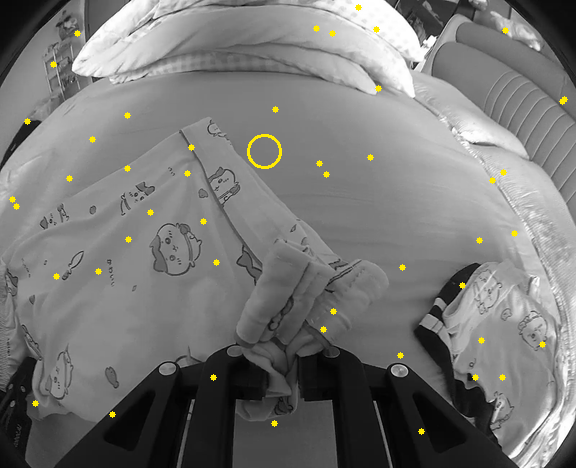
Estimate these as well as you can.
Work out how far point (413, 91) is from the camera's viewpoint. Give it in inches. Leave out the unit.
14.7
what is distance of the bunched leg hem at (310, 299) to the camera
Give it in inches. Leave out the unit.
3.2
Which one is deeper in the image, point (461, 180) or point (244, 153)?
point (461, 180)
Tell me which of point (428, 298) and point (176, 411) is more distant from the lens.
point (428, 298)
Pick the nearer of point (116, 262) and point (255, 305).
point (255, 305)
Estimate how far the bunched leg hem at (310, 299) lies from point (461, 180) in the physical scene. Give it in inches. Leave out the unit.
12.9
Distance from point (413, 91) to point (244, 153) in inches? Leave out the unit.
19.3
